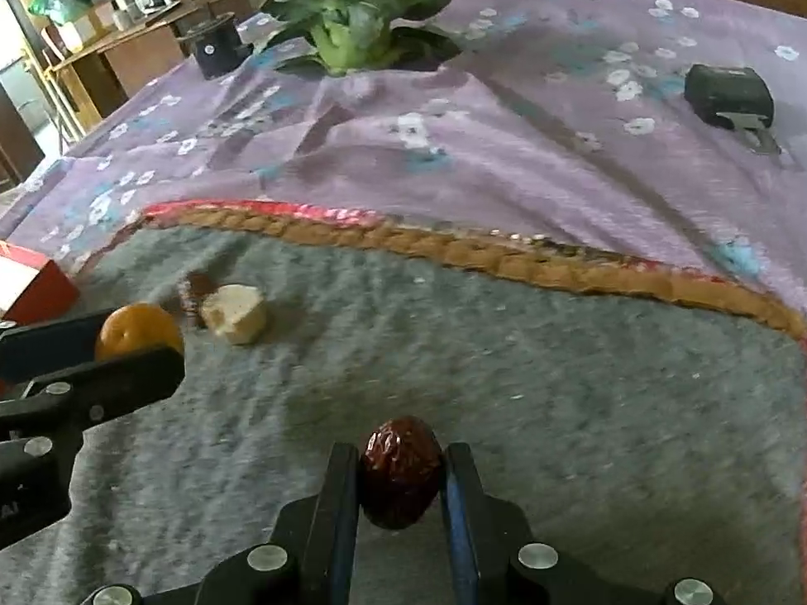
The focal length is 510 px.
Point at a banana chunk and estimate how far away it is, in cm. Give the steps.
Location: (236, 308)
Opposite edges: (221, 336), (250, 287)
Size in pixels = √((250 - 221)² + (336 - 287)²) = 57 px
Actual size ≈ 2.5 cm
Depth = focal length · actual size / size in pixels = 510 · 2.5 / 57 = 22.4 cm
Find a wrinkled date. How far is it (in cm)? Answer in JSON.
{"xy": [401, 473], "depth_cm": 11.0}
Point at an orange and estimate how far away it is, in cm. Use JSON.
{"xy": [135, 327], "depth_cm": 15.7}
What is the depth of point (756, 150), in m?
0.219
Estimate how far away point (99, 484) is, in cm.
18.4
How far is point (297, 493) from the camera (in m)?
0.165
